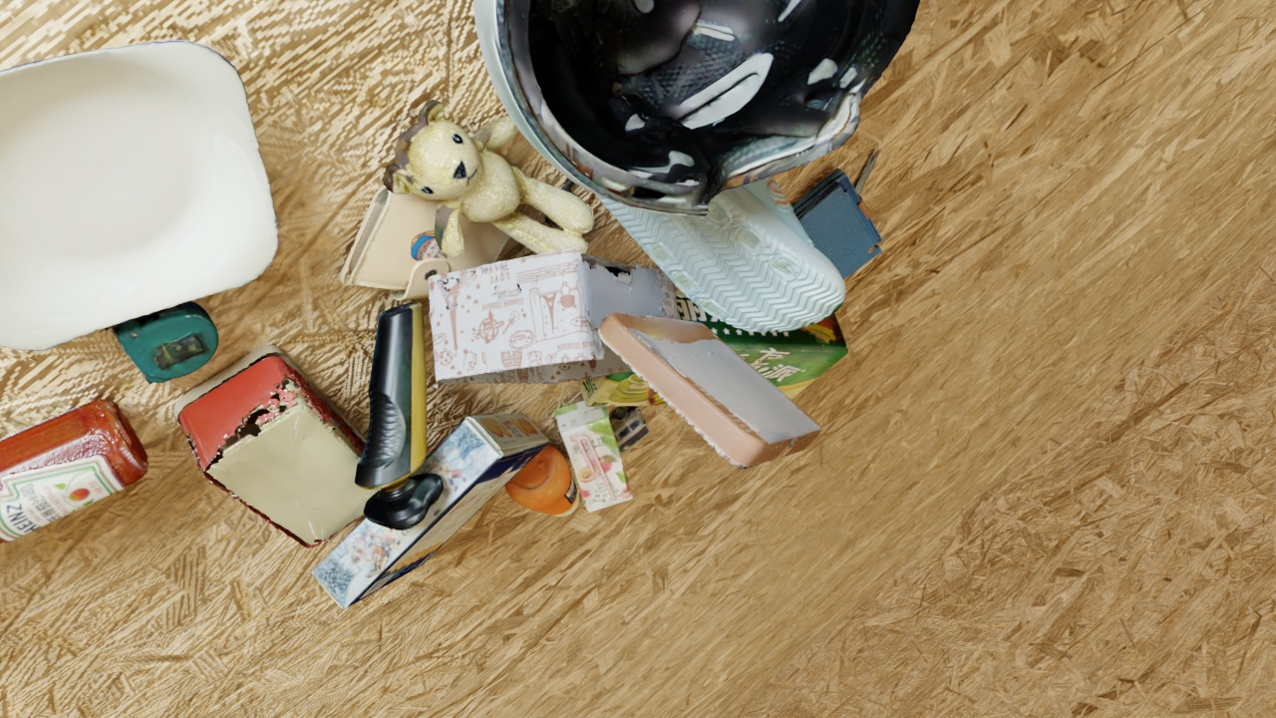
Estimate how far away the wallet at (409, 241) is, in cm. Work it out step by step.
Endpoints: (368, 208), (498, 259)
True span ≈ 10.0 cm
Span in pixels = √((498 − 368)² + (259 − 208)²) = 140 px
Focal length ≈ 910 px
Distance = focal length × true span / span in pixels = 910 × 10.0 / 140 = 65.0 cm
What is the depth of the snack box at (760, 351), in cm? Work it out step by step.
Endpoints: (583, 381), (832, 366)
True span ≈ 23.7 cm
Span in pixels = √((832 − 583)² + (381 − 366)²) = 249 px
Distance = focal length × true span / span in pixels = 910 × 23.7 / 249 = 86.6 cm
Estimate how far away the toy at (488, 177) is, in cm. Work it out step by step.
Endpoints: (432, 99), (571, 249)
True span ≈ 13.8 cm
Span in pixels = √((571 − 432)² + (249 − 99)²) = 205 px
Distance = focal length × true span / span in pixels = 910 × 13.8 / 205 = 61.3 cm
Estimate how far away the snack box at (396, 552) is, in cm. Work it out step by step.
Endpoints: (333, 599), (524, 414)
True span ≈ 23.3 cm
Span in pixels = √((524 − 333)² + (599 − 414)²) = 266 px
Distance = focal length × true span / span in pixels = 910 × 23.3 / 266 = 79.7 cm
